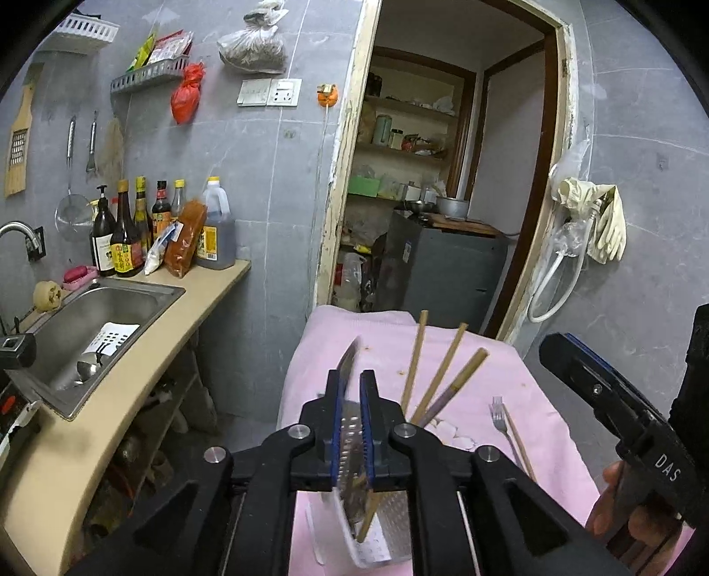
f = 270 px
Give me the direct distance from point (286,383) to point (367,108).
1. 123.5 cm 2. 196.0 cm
2

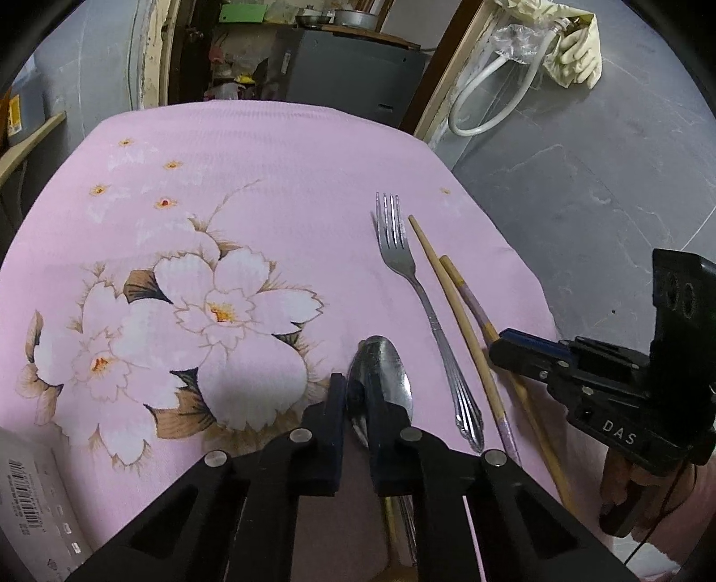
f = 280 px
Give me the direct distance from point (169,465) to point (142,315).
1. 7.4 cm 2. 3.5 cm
1

